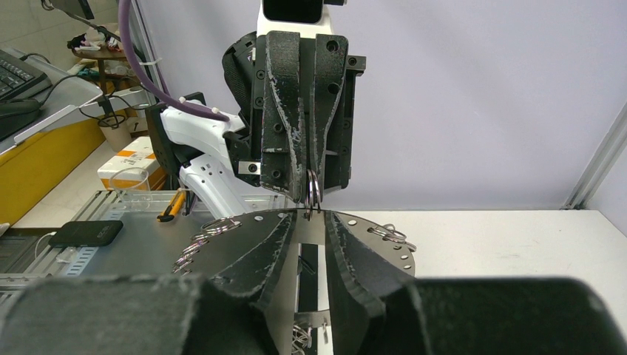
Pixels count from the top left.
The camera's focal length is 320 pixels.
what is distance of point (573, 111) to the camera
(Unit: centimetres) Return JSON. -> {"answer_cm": 70.2}
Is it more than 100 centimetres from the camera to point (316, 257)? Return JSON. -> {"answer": false}
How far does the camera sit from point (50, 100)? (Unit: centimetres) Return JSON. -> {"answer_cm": 45.3}
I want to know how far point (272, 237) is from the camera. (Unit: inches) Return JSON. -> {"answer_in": 4.3}
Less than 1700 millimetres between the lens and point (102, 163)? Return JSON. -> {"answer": false}
